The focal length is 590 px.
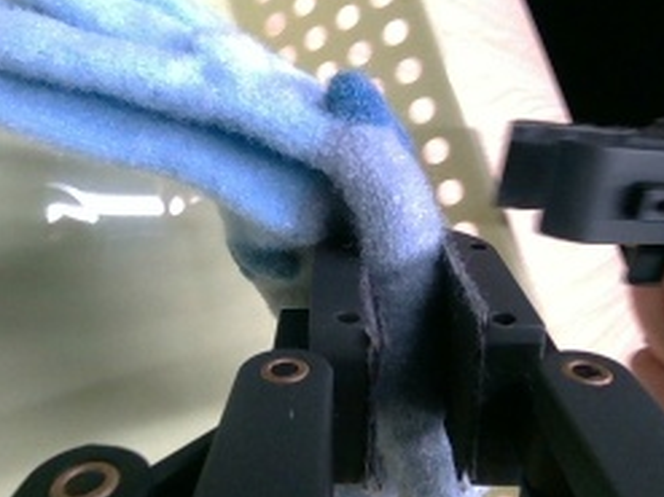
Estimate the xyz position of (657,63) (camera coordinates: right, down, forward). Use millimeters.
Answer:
(571, -326, 998)

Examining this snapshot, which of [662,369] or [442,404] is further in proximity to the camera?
[662,369]

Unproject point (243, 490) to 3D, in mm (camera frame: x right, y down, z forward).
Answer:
(-7, 18, 44)

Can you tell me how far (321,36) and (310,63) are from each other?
1.1 cm

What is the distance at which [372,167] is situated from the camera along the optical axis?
0.265ft

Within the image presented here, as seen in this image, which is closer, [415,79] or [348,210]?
[348,210]

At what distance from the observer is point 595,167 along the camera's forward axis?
0.442ft

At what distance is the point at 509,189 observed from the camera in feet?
0.528

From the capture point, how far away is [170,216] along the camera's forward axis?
0.635 feet

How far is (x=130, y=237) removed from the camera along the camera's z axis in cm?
18.0

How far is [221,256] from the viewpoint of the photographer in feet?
0.672

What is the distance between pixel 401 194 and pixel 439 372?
25 millimetres

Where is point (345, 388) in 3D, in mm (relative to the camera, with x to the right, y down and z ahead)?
(2, 16, 66)

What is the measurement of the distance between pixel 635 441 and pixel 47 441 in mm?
141

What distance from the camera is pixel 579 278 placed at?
0.506 metres

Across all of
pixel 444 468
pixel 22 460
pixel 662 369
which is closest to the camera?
pixel 444 468

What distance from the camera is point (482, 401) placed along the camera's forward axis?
6.6 centimetres

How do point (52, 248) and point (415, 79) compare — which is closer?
point (52, 248)

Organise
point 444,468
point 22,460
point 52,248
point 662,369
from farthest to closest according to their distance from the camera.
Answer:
point 662,369 → point 52,248 → point 22,460 → point 444,468

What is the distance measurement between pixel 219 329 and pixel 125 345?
3.4cm

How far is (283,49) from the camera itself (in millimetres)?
232

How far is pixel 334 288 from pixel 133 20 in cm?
4.9

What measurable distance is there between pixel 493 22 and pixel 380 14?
39.3 centimetres
